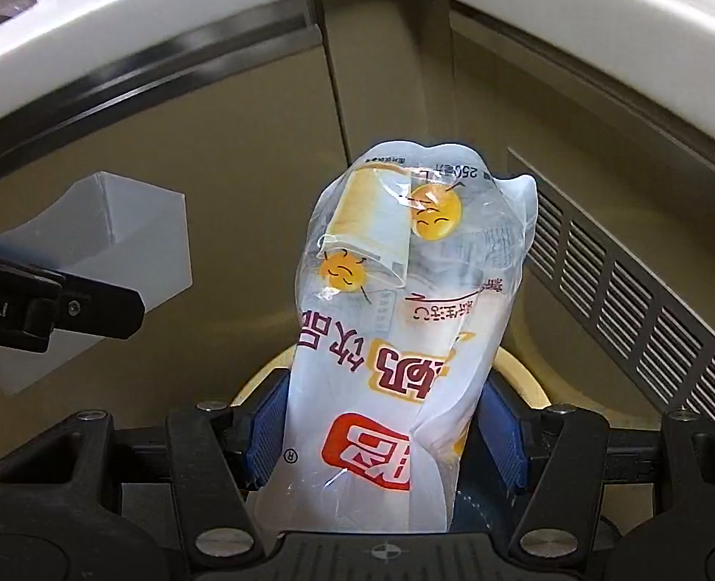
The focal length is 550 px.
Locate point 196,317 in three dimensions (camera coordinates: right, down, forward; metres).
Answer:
(-0.135, 0.023, 0.447)

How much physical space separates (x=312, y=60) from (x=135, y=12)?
12.6 centimetres

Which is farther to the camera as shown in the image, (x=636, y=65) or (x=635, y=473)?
(x=636, y=65)

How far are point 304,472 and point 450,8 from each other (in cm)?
29.3

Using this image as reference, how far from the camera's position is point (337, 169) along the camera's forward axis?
0.414 m

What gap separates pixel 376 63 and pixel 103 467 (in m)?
0.351

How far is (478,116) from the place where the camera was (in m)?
0.339

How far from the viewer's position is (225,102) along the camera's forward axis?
33.9 cm

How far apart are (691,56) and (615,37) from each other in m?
0.036

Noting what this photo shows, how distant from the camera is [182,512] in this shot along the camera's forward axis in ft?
0.215

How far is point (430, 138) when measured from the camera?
0.426m

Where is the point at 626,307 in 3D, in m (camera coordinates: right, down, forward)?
(0.146, 0.011, 0.273)

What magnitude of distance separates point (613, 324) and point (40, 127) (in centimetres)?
36.6

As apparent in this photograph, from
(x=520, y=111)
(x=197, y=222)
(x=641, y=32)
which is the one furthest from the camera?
(x=197, y=222)

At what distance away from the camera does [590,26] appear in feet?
0.592

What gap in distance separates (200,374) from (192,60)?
28.7 centimetres

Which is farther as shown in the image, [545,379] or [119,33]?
[545,379]

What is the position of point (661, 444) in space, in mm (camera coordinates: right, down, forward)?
(50, 27, 79)

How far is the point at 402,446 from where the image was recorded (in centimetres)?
12.1

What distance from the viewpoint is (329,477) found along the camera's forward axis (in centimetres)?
12.2

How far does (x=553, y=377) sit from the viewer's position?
1.322 feet

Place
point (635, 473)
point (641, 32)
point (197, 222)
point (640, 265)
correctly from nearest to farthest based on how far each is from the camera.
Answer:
point (635, 473) → point (641, 32) → point (640, 265) → point (197, 222)

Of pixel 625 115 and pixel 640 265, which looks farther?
pixel 640 265
